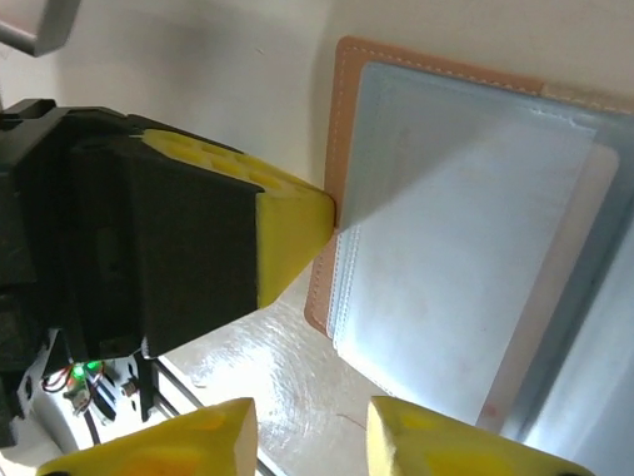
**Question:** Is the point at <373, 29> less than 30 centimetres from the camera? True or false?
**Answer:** True.

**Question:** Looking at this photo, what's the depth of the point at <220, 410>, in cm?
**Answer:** Somewhere near 8.3 centimetres.

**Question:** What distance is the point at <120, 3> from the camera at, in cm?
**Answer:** It's 22.0 centimetres away.

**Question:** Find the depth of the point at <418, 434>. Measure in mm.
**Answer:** 75 millimetres or so.

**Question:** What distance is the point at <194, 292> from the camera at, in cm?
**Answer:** 13.3 centimetres.

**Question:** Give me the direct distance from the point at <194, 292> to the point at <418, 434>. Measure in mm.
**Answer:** About 77 millimetres.

